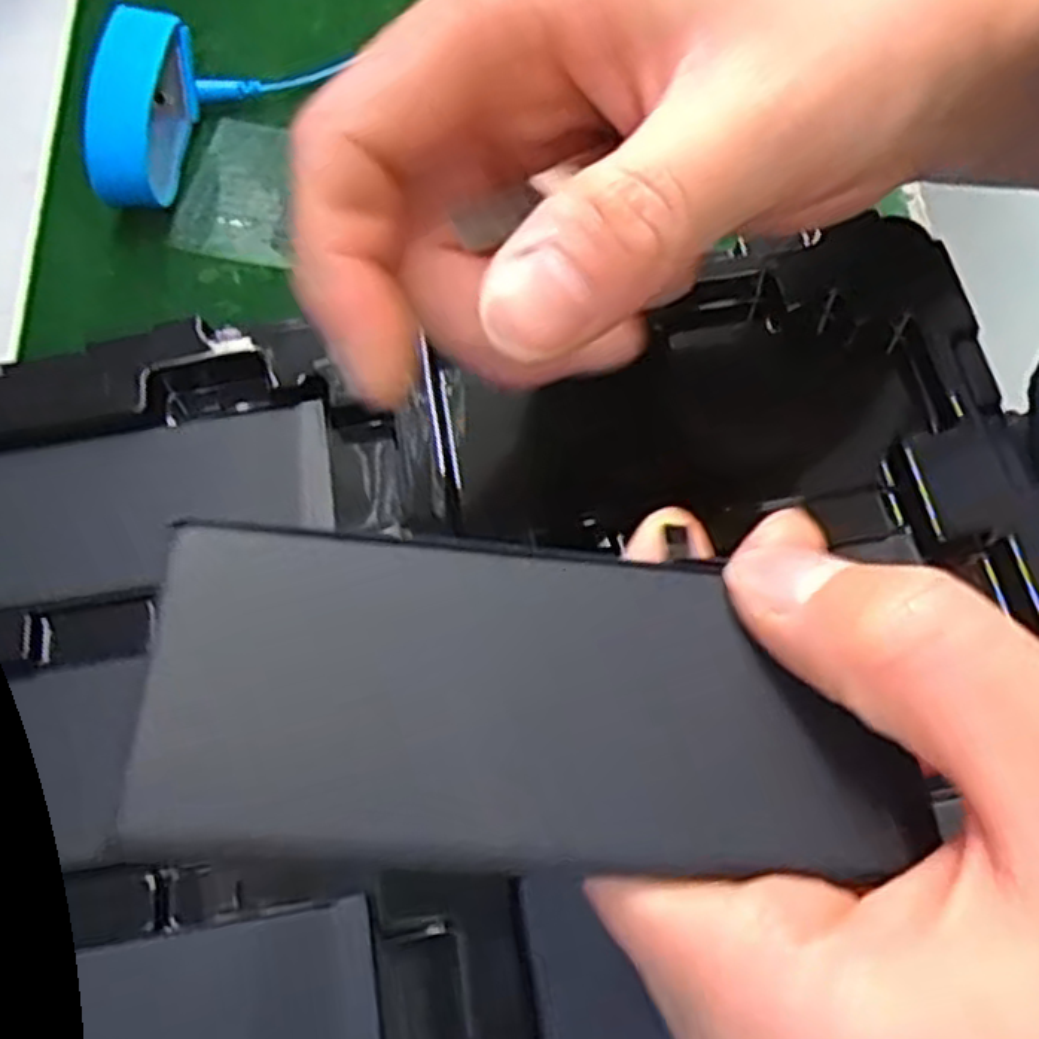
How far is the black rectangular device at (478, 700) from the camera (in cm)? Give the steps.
Opposite edges: (140, 700), (915, 762)
Physical span ≈ 9.9 cm
Span in the image = √((915 - 140)² + (762 - 700)²) = 777 px
Focal length ≈ 990 px
Distance = focal length × physical span / span in the image = 990 × 9.9 / 777 = 12.6 cm
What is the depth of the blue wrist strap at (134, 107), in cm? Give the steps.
Opposite edges: (155, 10), (126, 207)
Physical span ≈ 6.6 cm
Span in the image = √((155 - 126)² + (207 - 10)²) = 199 px
Distance = focal length × physical span / span in the image = 990 × 6.6 / 199 = 32.8 cm
